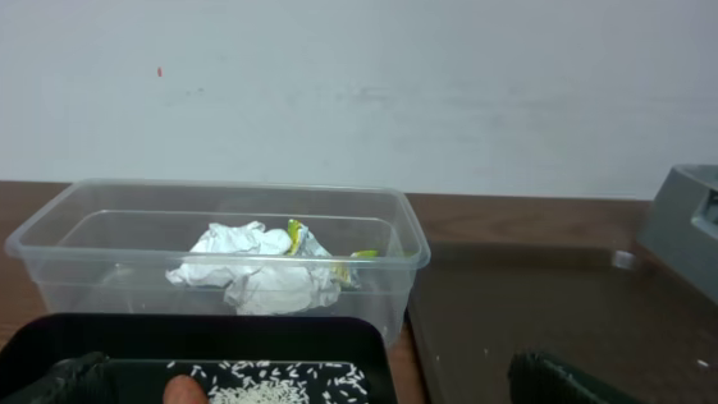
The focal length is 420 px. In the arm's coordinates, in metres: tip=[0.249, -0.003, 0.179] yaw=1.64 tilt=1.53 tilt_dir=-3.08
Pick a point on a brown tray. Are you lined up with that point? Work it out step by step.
Brown tray: at (585, 303)
Where the gripper would land if lowered straight down: below the picture
Offset right in the picture: about 0.287 m
Offset up in the picture: about 0.259 m
Picture right, in the arm's axes = (cos(yaw), sin(yaw)) = (cos(1.64), sin(1.64)) = (-0.069, 0.998)
Picture up, in the arm's axes = (-sin(yaw), cos(yaw)) = (-0.998, -0.069)
Move = offset right * picture right + offset up * picture up = 0.287 * (-0.069, 0.998) + 0.259 * (-0.998, -0.069) = (-0.278, 0.269) m
Target = tip + move = (0.249, -0.003) + (-0.278, 0.269) = (-0.029, 0.266) m
Distance to move = sqrt((-0.278)^2 + 0.269^2) = 0.387 m
Lined up (within 0.02 m)? 0.387 >= 0.02, so no
